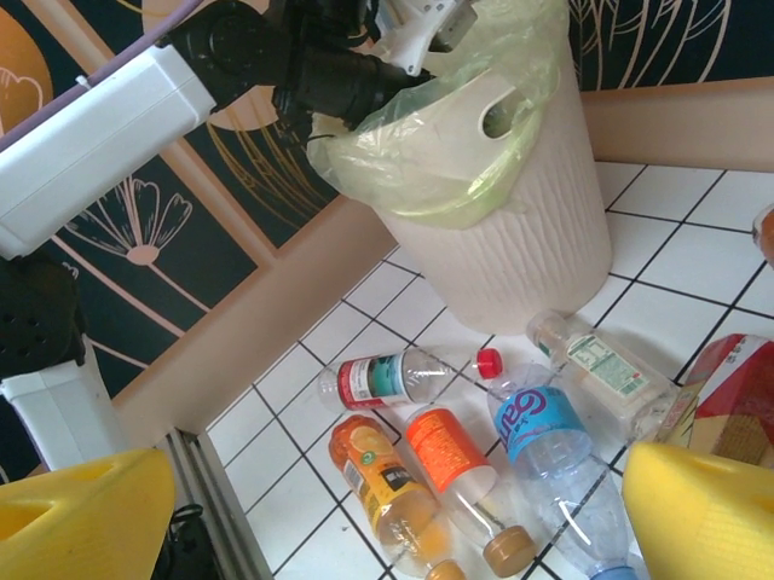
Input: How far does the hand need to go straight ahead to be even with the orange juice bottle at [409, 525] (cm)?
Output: 21.5 centimetres.
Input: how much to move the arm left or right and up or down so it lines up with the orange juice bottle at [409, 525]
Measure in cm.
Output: Right 1.7 centimetres / down 29.4 centimetres.
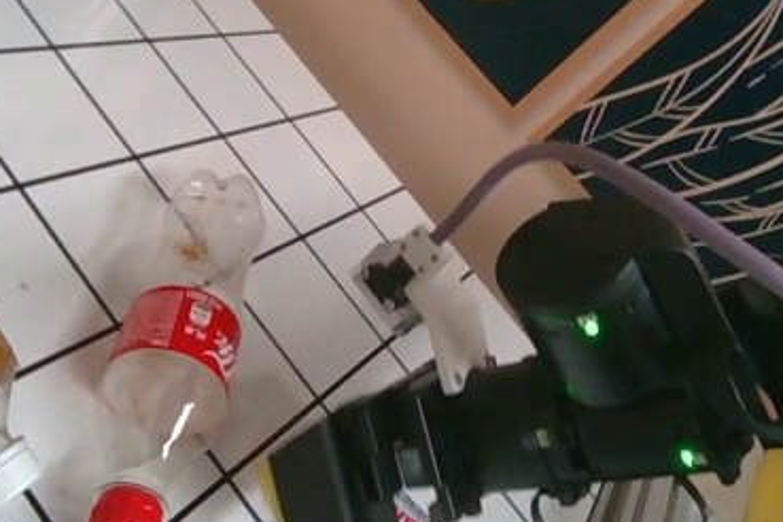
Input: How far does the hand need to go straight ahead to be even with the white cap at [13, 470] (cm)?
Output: 16.9 centimetres.
